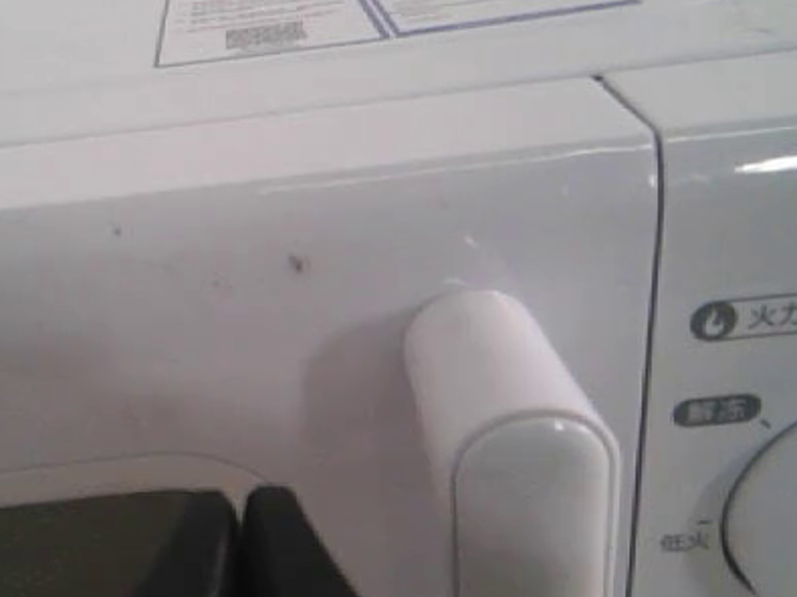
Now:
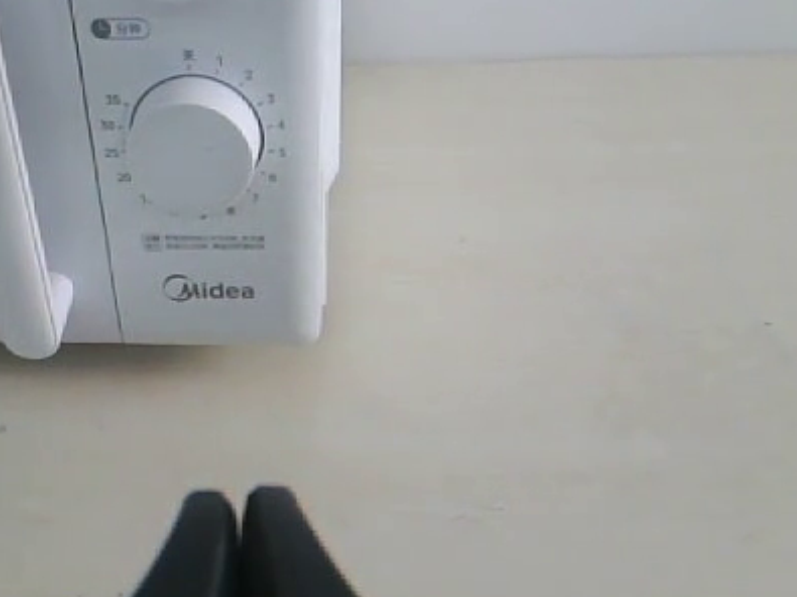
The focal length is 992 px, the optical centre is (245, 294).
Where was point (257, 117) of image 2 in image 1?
out of view
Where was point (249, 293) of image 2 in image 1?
out of view
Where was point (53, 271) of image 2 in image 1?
out of view
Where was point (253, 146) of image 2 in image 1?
out of view
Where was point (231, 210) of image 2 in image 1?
out of view
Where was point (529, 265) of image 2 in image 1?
out of view
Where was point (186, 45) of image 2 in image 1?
out of view
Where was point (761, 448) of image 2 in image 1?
out of view
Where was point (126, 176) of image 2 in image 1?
out of view
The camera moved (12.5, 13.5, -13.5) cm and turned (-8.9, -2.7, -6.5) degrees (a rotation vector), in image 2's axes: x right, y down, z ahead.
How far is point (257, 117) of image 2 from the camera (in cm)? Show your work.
Match in image 1: out of view, so can't triangulate
Depth ~ 33.6 cm
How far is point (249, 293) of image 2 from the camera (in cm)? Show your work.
Match in image 1: out of view, so can't triangulate
Depth ~ 37.9 cm
